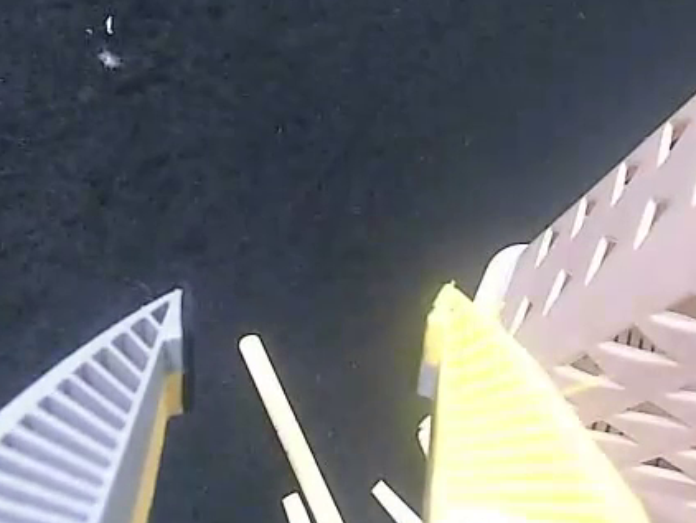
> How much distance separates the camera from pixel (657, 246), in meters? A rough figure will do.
0.15 m
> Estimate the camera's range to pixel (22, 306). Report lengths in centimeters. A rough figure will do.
18 cm
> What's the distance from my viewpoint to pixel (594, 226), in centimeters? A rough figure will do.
18 cm
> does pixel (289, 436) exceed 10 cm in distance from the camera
yes
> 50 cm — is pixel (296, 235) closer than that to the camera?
yes
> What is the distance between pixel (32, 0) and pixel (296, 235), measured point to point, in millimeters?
111 mm
